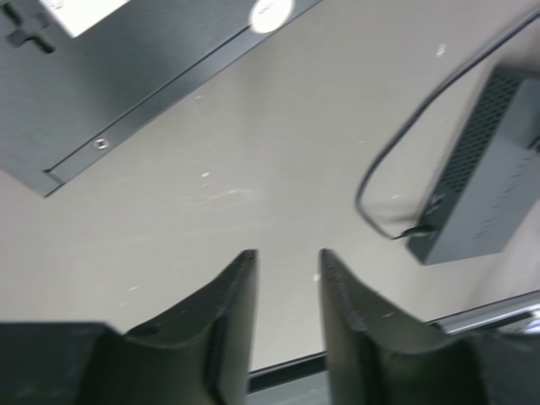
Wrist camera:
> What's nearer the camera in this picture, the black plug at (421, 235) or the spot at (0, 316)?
spot at (0, 316)
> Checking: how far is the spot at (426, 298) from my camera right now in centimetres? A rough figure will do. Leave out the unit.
41
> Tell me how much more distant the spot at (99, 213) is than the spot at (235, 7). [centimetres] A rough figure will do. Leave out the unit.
6
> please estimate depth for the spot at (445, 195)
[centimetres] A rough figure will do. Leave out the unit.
29
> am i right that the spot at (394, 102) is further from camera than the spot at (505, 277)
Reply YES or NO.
NO.
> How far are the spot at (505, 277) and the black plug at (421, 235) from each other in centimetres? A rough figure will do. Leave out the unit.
22
